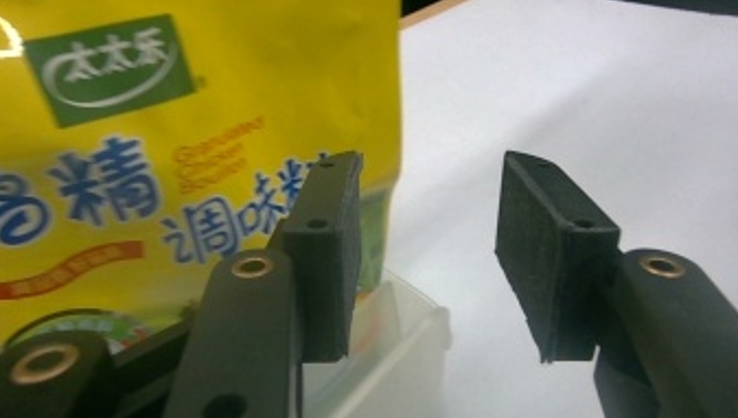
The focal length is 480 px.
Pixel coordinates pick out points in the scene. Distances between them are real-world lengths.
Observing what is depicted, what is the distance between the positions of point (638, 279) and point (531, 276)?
23 mm

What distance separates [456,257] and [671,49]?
1.142ft

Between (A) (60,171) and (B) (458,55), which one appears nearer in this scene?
(A) (60,171)

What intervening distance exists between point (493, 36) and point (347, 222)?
49.7cm

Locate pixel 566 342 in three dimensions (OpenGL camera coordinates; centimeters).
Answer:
(3.5, -2.4, -8.3)

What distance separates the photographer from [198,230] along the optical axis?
5.42 inches

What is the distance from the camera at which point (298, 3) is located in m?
0.134

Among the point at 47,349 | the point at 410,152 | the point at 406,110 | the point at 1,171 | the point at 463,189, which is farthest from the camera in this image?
the point at 406,110

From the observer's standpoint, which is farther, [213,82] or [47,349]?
[213,82]

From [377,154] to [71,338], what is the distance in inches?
4.52

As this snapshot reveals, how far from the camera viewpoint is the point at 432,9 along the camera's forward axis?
2.033 ft

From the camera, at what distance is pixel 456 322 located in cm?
24.3

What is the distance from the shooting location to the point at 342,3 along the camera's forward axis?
0.458 feet

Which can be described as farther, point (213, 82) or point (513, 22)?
point (513, 22)

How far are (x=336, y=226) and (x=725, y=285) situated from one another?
0.248m

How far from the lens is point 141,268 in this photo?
13.7 centimetres

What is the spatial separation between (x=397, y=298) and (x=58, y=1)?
0.151m

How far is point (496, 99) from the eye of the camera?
0.412m

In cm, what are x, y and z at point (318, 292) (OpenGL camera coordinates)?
(-0.8, -1.4, -8.2)

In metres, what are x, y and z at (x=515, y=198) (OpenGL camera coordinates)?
(0.031, 0.002, -0.099)

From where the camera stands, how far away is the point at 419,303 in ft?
0.645

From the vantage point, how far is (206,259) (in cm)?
14.2

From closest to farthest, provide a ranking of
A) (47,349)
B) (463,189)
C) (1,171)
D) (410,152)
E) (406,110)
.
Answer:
(47,349), (1,171), (463,189), (410,152), (406,110)
